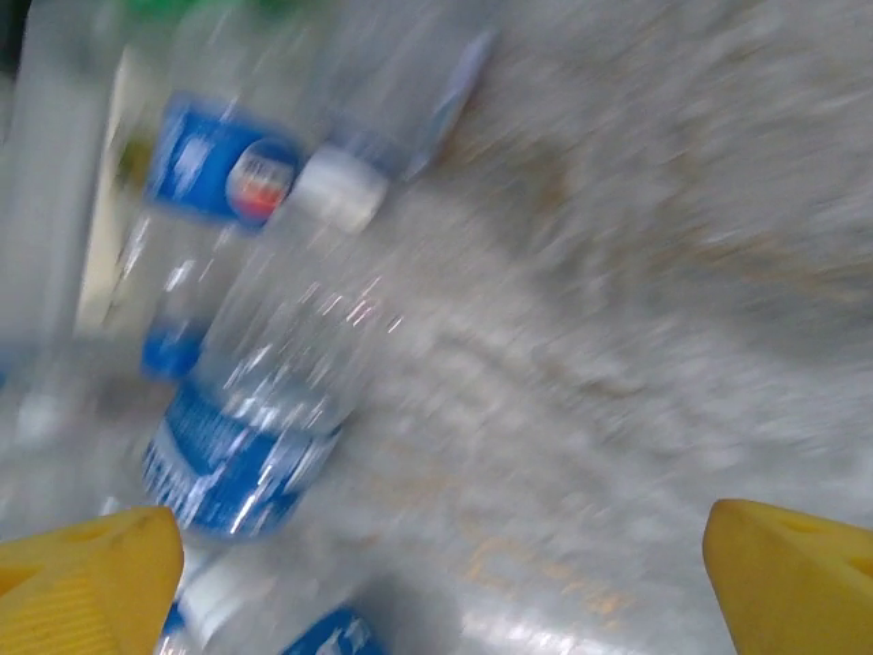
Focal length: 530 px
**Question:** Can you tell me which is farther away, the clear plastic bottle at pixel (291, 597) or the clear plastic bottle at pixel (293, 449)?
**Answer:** the clear plastic bottle at pixel (291, 597)

